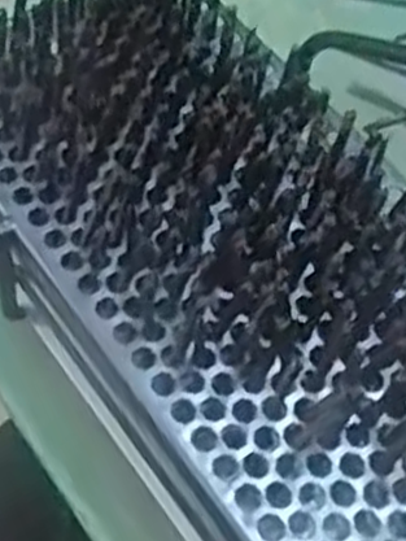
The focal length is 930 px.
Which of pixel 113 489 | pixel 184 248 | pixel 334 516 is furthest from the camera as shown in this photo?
pixel 113 489

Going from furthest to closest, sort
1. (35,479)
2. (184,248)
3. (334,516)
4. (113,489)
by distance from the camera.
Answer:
1. (35,479)
2. (113,489)
3. (184,248)
4. (334,516)

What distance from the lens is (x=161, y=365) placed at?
1.086ft

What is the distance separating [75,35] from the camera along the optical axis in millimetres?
376

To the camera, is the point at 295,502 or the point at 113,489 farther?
the point at 113,489

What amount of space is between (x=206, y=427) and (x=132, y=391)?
29mm

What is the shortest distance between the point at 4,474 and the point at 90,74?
0.259 meters

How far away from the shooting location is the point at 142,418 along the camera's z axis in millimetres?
324

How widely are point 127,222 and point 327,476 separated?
0.117 metres

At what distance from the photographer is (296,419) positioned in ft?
1.065

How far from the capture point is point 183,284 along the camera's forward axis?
13.58 inches

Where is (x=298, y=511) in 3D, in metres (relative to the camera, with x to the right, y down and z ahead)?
(0.031, 0.077, 0.309)

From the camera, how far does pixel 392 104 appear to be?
50.5 cm

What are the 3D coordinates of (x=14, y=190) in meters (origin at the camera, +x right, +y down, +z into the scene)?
(-0.073, -0.031, 0.359)

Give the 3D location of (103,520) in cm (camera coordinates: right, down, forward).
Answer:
(-4.0, 10.0, 38.5)

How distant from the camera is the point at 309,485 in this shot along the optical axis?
314mm

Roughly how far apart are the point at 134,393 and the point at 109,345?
20 millimetres

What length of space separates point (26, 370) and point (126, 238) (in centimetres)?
9.2

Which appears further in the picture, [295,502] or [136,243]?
[136,243]

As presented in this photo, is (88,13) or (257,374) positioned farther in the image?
(88,13)

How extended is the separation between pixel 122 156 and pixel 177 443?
112 mm

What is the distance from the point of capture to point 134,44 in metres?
0.373

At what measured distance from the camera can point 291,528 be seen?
0.306 m
